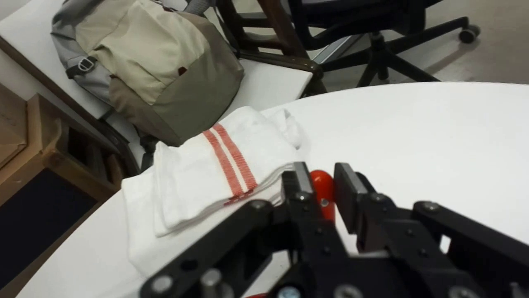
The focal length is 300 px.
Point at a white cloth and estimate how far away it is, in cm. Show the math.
Location: (182, 193)
Opposite edges: (128, 224), (298, 127)
Size in pixels = sqrt((298 - 128)^2 + (224 - 127)^2) = 196 px
Physical size ≈ 20.4 cm
Distance = focal length * physical size / size in pixels = 300 * 20.4 / 196 = 31.2 cm
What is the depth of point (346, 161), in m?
0.314
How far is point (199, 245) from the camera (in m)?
0.098
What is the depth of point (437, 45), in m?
1.318
